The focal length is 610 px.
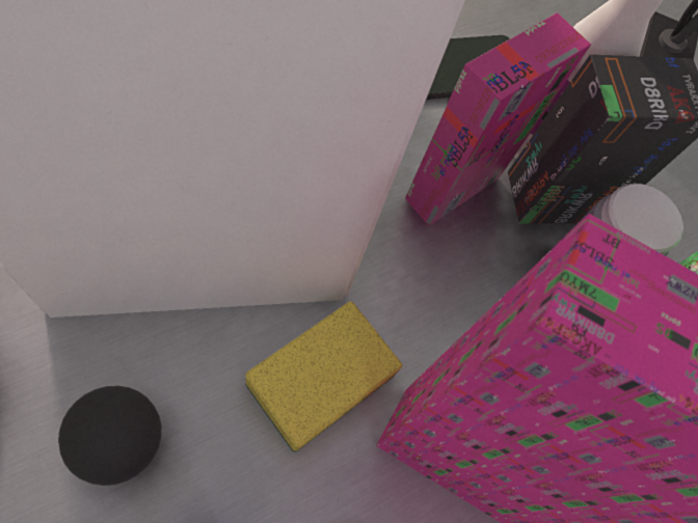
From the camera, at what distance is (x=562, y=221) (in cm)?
58.4

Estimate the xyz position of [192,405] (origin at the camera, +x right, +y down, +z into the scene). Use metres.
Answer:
(-0.121, 0.111, 0.469)

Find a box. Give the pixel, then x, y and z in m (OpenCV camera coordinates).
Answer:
(609,134), at (0.195, -0.095, 0.454)

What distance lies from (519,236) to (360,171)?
28.8cm

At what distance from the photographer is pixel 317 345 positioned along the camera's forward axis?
47.0 centimetres

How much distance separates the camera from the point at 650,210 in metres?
0.465

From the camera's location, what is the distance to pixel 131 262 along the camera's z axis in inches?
15.97

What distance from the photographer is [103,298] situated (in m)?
0.457

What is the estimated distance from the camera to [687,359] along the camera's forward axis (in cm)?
20.8

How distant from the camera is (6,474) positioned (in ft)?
1.412

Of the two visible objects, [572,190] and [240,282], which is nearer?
[240,282]

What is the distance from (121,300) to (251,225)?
15.3 centimetres

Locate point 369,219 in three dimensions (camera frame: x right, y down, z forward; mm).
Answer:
(13, -27, 390)

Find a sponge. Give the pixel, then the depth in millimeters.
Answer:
[322, 375], 461 millimeters

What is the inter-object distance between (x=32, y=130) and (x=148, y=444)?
227 mm

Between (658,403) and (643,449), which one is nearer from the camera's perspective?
(658,403)

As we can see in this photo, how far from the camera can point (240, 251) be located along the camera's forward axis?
41.1 cm

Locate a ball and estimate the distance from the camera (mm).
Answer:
[109, 435], 390 mm

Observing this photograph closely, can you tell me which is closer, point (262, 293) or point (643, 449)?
point (643, 449)

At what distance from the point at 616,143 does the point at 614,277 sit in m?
0.289
